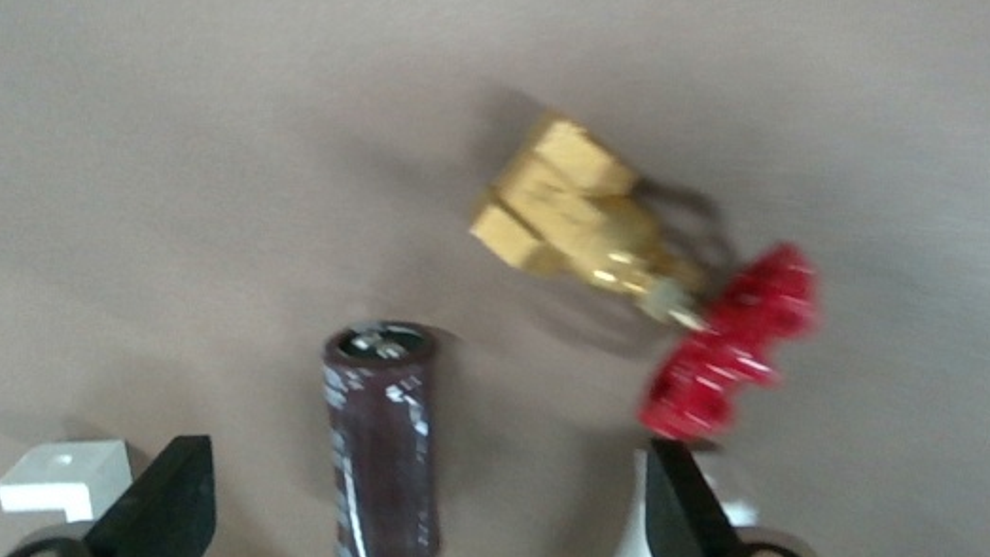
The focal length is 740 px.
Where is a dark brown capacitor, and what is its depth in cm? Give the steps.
Pixel: (379, 362)
Edges: (333, 453), (432, 451)
Apparent span = sqrt((432 - 333)^2 + (453 - 451)^2) = 99 px
Actual span ≈ 2.5 cm
Distance from the camera = focal length * actual span / apparent span = 740 * 2.5 / 99 = 18.7 cm
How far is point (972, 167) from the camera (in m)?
0.179
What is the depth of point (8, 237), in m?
0.205
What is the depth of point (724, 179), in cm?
18.5
